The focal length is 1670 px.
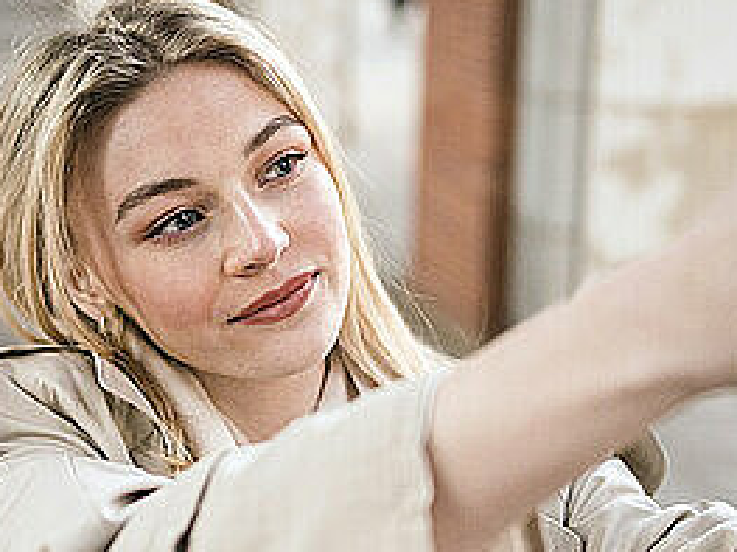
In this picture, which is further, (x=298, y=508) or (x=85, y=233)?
(x=85, y=233)

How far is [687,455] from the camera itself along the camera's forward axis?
18.5ft

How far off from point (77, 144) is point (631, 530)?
633 millimetres

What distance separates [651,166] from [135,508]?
5.28 meters

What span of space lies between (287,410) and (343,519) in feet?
2.28

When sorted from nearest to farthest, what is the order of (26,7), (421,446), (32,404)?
(421,446) → (32,404) → (26,7)

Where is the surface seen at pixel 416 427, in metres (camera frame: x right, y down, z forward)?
(0.03, 0.09, 0.96)

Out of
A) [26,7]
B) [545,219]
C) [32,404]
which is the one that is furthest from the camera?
[545,219]

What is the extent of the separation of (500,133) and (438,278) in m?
1.01

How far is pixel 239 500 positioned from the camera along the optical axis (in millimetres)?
1003

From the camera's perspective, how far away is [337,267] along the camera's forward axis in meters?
1.60

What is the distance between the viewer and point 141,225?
1525mm

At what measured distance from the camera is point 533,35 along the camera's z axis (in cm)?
646

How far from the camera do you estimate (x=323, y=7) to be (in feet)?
38.6

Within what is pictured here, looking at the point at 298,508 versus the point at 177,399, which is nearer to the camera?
the point at 298,508

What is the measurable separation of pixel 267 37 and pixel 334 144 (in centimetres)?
14

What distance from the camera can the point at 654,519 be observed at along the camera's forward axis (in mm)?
1589

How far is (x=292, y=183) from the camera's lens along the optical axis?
5.19ft

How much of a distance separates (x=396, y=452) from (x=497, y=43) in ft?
19.2

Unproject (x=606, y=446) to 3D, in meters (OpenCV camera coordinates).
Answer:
(0.13, 0.09, 0.94)

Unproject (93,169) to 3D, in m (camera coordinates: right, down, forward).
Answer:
(-0.26, -0.10, 1.55)

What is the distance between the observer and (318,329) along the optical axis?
5.15 feet
